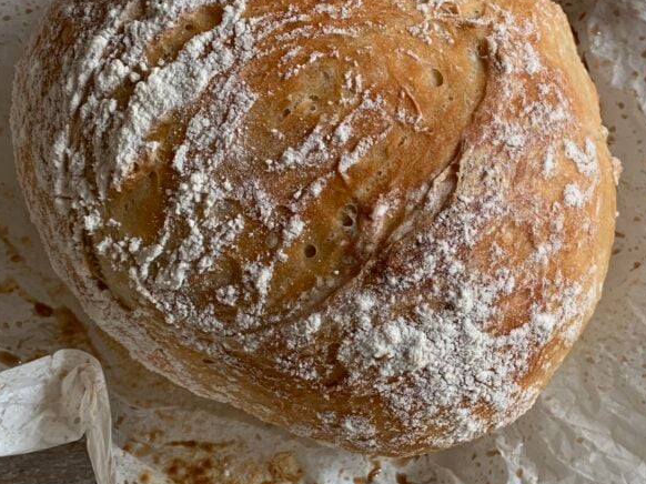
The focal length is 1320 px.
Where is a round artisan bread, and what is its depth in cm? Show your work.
Pixel: (321, 165)
Opposite edges: (53, 7), (581, 324)
Apparent size = √((581 - 53)² + (324 - 7)²) = 616 px
Actual size ≈ 17.9 cm
Distance = focal length × actual size / apparent size = 1320 × 17.9 / 616 = 38.4 cm
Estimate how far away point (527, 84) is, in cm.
39.3
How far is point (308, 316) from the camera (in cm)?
37.9
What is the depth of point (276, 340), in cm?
38.2
